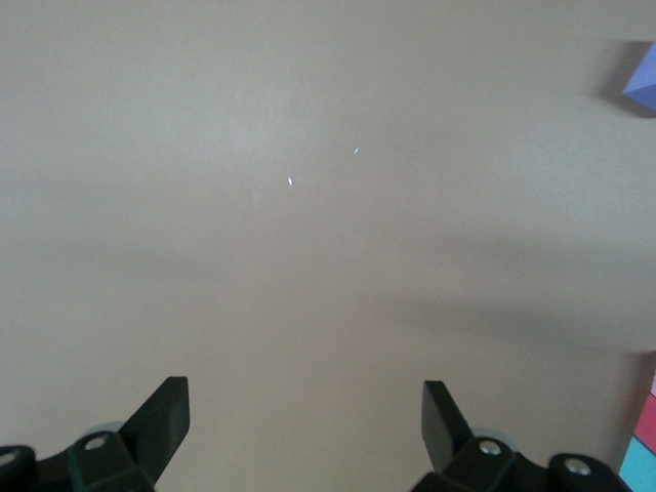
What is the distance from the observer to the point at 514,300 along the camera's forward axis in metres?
0.50

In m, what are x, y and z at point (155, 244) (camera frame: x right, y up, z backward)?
(-0.233, 0.008, -0.525)

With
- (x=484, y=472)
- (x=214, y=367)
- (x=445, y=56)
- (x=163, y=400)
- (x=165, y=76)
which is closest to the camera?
(x=484, y=472)

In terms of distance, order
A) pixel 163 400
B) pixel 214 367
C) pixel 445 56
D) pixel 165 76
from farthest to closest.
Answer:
pixel 214 367 > pixel 165 76 > pixel 445 56 > pixel 163 400

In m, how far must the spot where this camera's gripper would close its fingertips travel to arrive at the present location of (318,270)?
0.35

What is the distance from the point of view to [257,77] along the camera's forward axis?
47.5 cm

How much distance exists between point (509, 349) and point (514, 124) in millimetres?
279

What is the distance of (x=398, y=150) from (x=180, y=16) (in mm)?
304

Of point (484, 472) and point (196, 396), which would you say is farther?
point (196, 396)

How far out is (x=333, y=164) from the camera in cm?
48.6

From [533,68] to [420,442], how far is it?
0.49 meters

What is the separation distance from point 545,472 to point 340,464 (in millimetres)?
523

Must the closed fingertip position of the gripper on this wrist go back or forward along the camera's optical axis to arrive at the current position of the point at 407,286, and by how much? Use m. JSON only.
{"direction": "forward", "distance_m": 0.342}

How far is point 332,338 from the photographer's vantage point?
0.53m

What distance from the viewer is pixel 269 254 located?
1.687 feet

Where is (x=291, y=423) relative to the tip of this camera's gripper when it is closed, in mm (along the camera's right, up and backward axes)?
(-45, -181, -392)

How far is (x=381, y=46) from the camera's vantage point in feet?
1.50

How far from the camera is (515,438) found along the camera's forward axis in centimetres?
53.1

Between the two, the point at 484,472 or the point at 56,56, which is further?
the point at 56,56

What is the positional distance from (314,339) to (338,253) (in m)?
0.12

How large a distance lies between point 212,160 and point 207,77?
9.9 cm

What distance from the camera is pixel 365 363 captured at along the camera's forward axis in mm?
530

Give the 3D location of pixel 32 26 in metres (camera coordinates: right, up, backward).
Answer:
(-0.368, 0.276, -0.487)

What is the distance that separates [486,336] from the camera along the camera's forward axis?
509 millimetres

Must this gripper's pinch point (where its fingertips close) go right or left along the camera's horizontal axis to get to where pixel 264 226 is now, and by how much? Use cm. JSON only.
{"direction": "left", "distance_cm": 7.4}

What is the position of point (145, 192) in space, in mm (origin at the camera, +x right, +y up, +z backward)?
(-242, 76, -513)

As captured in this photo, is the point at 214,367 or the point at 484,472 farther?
the point at 214,367
